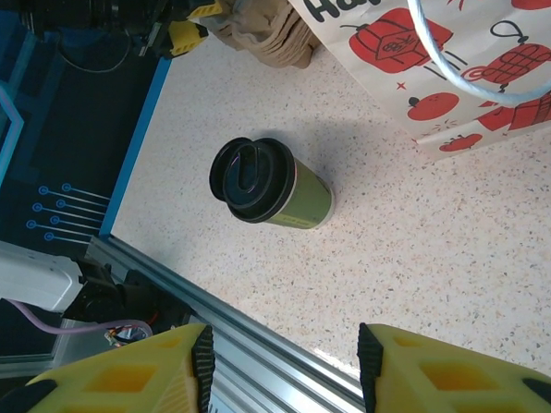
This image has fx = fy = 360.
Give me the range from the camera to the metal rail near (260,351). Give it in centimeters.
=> approximately 44.8 cm
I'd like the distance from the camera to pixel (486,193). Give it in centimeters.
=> approximately 33.0 cm
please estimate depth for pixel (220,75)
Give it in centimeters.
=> approximately 66.2 cm
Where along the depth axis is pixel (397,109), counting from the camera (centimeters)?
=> approximately 27.5 cm
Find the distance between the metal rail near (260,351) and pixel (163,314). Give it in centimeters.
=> approximately 20.3 cm
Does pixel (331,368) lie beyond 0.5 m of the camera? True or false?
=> false
